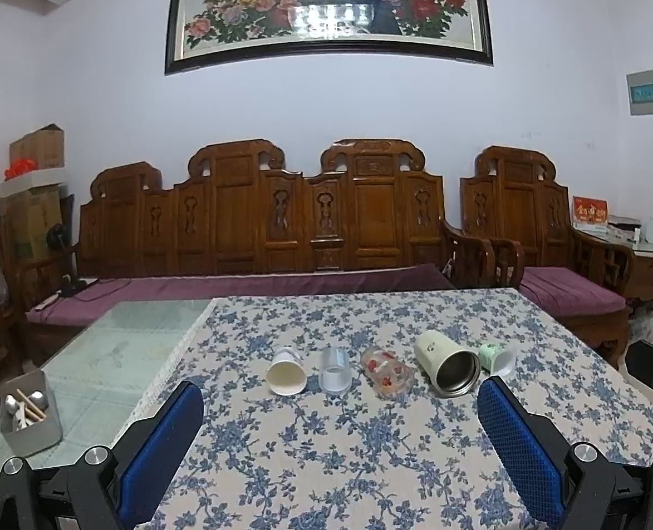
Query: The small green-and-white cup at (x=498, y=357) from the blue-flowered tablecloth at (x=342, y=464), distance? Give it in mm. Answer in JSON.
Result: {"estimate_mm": 356}
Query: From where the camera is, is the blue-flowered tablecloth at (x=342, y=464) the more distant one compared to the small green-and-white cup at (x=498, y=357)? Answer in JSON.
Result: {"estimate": false}
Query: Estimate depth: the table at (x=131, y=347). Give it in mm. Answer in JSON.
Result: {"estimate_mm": 745}
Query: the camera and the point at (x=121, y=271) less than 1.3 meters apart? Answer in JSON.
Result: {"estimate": false}
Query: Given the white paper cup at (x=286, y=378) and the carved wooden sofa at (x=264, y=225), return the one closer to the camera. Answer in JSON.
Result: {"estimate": "white paper cup"}
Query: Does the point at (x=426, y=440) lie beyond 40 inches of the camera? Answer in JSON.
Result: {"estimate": false}
